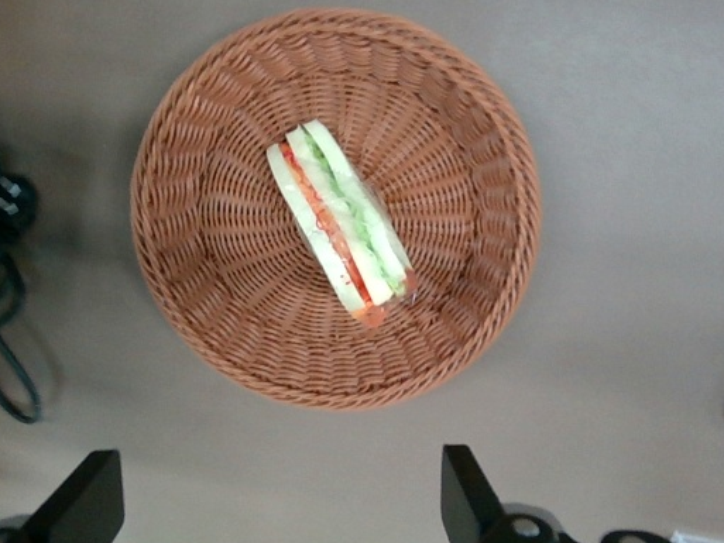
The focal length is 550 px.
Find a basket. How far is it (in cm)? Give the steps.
Position in the image: (465, 209)
Opposite edges: (131, 209), (539, 209)
Apparent size = 539 - 131 = 408 px
True size ≈ 28.9 cm
Depth = focal length · true size / apparent size = 550 · 28.9 / 408 = 39.0 cm
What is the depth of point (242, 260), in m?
0.446
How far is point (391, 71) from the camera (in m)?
0.385
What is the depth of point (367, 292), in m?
0.336
